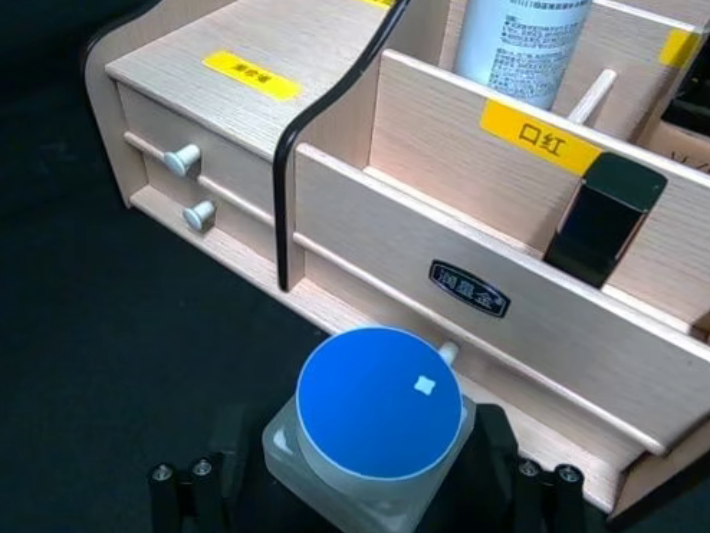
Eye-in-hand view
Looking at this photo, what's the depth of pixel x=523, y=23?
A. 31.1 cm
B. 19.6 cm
B. 19.6 cm

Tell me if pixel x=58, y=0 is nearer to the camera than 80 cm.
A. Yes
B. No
A. Yes

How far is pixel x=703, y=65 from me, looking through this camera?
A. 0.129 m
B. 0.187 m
B. 0.187 m

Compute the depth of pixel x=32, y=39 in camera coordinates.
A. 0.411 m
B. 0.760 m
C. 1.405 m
A. 0.411 m

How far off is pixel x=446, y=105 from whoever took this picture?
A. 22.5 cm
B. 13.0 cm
A. 22.5 cm

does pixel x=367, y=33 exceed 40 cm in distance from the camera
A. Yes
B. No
B. No

